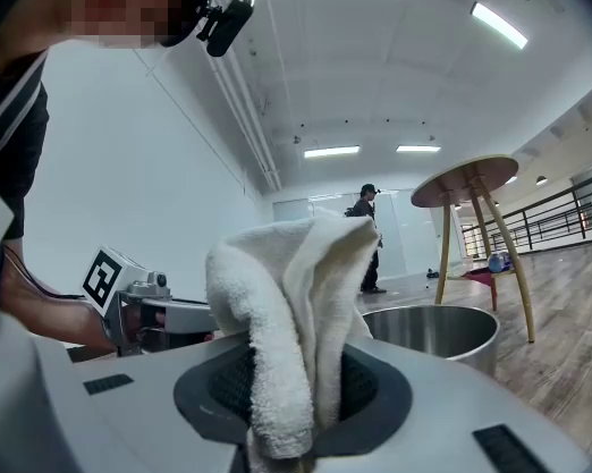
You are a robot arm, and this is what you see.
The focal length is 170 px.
**How far is the surface at column 159, row 168 away from the surface at column 388, row 247, in m? Digits only.**
4.67

**How far is the surface at column 275, row 132 away from the surface at column 187, row 168, in m? Digits only.**
2.88

**How far is the surface at column 332, row 133 away from the surface at column 425, row 264, in m? Digits only.**
4.12

